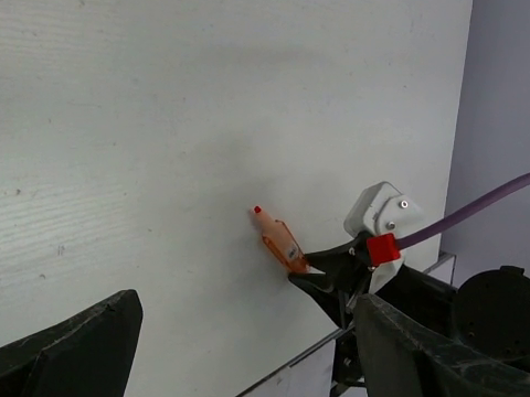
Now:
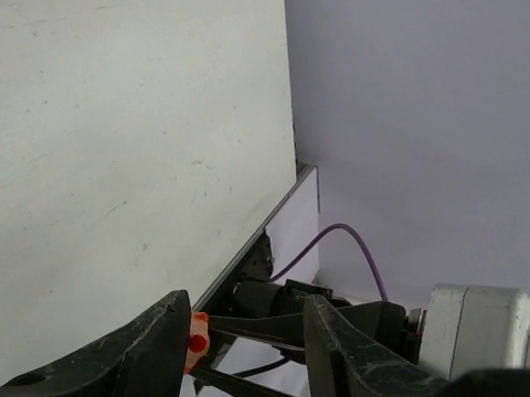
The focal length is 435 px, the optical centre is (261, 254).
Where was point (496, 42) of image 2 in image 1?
out of view
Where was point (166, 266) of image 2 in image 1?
hidden
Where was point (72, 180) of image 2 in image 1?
[316, 190]
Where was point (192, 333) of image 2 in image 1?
moved
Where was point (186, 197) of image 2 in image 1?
hidden
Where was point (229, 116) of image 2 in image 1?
[405, 188]
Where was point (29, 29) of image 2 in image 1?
[326, 99]
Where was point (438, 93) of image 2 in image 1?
out of view
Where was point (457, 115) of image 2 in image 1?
out of view
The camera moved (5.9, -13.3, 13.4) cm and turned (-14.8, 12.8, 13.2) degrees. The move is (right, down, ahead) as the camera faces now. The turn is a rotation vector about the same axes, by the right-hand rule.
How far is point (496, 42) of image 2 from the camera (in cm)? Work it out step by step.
Match in image 1: out of view, so can't triangulate
Depth: about 50.7 cm
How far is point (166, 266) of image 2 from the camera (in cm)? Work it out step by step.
Match in image 1: hidden, so can't triangulate
Depth: about 41.3 cm
